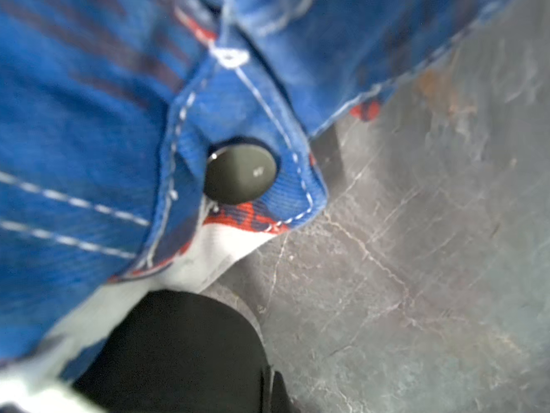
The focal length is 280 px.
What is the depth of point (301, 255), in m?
0.094
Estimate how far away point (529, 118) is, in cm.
8.6
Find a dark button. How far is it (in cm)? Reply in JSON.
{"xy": [240, 173], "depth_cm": 6.7}
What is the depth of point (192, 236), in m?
0.072
